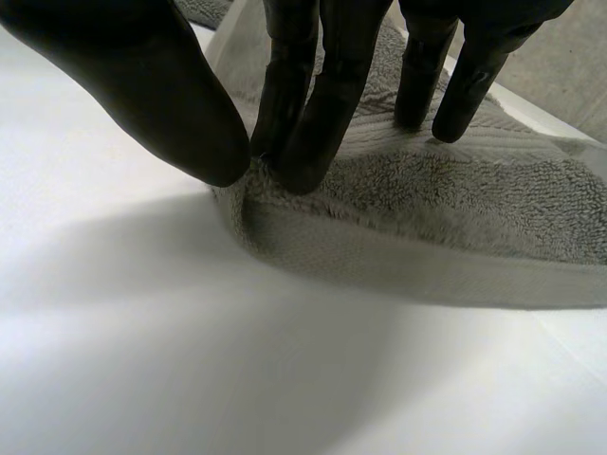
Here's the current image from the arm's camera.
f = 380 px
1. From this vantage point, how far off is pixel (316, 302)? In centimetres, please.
11.6
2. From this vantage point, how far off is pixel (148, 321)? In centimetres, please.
9.7
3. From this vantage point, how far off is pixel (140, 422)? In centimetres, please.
8.2
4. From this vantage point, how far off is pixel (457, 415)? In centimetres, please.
10.2
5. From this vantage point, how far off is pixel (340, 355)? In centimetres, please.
10.5
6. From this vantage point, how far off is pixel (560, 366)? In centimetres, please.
12.7
